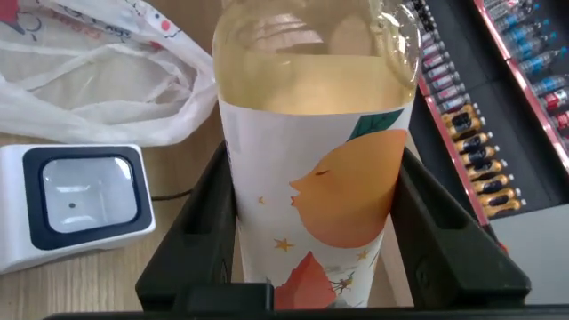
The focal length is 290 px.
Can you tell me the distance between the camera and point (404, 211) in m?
0.093

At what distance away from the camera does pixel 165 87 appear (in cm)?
42.4

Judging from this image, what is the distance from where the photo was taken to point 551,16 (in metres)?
1.559

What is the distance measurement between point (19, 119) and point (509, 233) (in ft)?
7.100

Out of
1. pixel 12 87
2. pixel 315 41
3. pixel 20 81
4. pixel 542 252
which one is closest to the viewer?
pixel 315 41

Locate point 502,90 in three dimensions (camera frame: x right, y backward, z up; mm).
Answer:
(1312, -1718, 403)

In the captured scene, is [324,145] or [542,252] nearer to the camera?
[324,145]

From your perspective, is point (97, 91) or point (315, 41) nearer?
point (315, 41)

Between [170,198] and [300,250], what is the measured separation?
12.85 inches

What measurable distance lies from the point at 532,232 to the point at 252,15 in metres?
2.155

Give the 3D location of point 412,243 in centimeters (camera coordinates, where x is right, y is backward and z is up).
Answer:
(3.9, -8.6, -2.6)

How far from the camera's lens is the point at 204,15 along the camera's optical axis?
615mm

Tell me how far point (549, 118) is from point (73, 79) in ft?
6.857

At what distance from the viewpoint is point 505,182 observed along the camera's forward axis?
166.9cm

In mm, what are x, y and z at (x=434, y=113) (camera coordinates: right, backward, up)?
(975, -1865, 287)

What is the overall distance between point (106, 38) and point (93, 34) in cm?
1.5

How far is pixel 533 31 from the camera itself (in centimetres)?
160.0

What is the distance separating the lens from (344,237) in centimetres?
9.4

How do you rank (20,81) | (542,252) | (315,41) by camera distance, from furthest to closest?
(542,252) → (20,81) → (315,41)

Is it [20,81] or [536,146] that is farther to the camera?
[536,146]

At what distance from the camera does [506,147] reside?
169.2cm

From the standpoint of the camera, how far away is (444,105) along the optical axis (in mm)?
1873

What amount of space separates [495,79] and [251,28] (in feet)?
7.070
